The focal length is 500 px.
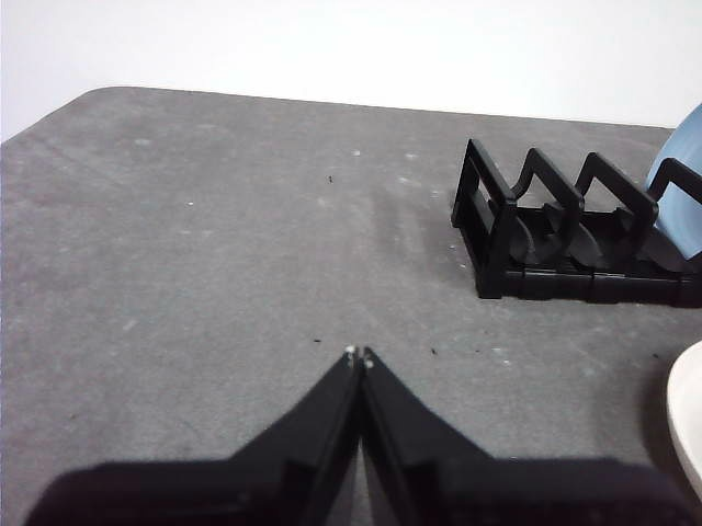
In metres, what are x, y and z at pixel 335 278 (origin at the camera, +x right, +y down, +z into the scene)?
(-0.018, 0.011, 0.367)

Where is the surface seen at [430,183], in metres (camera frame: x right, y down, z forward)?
(0.076, -0.085, 0.528)

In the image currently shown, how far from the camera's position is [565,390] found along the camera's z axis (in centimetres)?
29.3

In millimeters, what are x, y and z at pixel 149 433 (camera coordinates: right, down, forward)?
(-102, 82, 243)

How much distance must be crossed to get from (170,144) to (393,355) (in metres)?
0.388

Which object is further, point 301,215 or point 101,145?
point 101,145

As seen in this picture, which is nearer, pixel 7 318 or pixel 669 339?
pixel 7 318

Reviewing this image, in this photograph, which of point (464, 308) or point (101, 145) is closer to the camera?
point (464, 308)

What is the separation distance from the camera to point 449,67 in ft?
2.390

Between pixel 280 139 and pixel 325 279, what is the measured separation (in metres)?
0.291

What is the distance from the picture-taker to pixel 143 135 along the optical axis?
570 millimetres

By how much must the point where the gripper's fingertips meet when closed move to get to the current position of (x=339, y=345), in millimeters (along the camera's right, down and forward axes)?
(-12, 24, 175)

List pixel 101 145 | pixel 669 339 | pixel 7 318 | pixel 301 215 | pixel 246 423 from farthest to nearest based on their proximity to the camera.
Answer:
pixel 101 145, pixel 301 215, pixel 669 339, pixel 7 318, pixel 246 423

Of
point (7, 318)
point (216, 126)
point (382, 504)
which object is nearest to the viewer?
point (382, 504)

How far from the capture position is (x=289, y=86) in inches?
29.04

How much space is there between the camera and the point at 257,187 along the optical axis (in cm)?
48.1

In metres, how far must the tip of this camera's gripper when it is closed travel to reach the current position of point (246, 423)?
0.145

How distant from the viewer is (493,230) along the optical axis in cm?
34.7

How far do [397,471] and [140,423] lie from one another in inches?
8.27

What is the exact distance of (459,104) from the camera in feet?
2.489

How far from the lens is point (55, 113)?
1.994 ft

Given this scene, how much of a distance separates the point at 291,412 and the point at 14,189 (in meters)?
0.458

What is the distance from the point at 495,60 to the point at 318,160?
0.345 meters

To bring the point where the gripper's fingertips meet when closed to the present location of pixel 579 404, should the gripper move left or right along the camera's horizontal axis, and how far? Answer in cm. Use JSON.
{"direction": "right", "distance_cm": 12.5}

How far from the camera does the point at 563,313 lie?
0.355 meters

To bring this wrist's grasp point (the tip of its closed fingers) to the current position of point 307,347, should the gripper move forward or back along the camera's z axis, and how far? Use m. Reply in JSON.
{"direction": "forward", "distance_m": 0.170}

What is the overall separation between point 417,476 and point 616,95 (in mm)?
832
